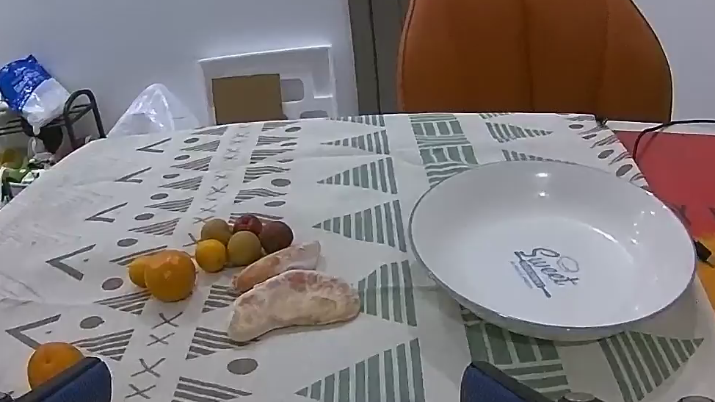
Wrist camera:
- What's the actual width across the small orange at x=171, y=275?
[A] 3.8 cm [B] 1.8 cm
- [A]
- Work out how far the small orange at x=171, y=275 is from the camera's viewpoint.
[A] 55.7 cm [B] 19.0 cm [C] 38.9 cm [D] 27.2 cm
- [C]
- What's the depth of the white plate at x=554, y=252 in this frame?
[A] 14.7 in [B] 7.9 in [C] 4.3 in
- [A]
